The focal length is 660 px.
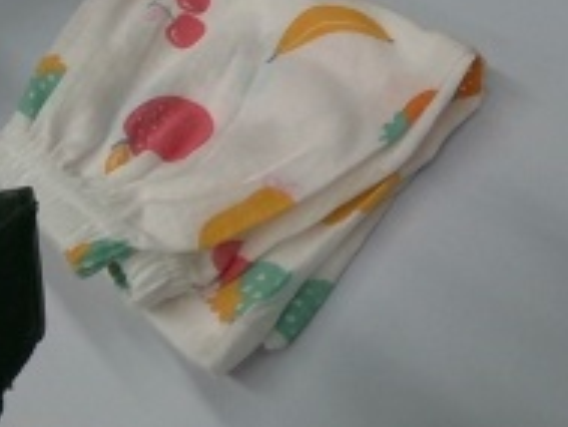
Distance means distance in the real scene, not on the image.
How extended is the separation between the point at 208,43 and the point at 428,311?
132 millimetres

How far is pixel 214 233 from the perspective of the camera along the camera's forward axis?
0.618 ft

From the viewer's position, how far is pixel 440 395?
172 millimetres

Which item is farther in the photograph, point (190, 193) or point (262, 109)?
point (262, 109)

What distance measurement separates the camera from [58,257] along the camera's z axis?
23.0 cm

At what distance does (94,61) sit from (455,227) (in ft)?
0.459

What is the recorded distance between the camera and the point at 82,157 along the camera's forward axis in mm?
220

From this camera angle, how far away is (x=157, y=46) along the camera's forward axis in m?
0.246

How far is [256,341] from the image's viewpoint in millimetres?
185

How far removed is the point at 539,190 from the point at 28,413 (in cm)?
16.7

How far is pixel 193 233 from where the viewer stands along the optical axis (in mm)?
188

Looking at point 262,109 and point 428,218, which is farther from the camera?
point 262,109

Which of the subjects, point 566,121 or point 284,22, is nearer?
point 566,121

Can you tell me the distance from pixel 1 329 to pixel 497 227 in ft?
0.494

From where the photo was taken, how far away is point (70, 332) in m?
0.213

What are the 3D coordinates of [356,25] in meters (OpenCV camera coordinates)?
(0.026, -0.067, 0.228)

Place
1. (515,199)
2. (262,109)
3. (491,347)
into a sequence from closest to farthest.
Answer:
1. (491,347)
2. (515,199)
3. (262,109)

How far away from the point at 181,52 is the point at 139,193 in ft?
0.245

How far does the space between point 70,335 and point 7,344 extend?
5.41 inches

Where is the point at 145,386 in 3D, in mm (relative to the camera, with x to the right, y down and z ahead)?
(-40, 50, 195)

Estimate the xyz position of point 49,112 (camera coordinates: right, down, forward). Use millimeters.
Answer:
(-82, -35, 226)

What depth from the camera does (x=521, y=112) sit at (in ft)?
0.703

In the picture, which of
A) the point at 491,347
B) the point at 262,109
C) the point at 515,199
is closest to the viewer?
the point at 491,347
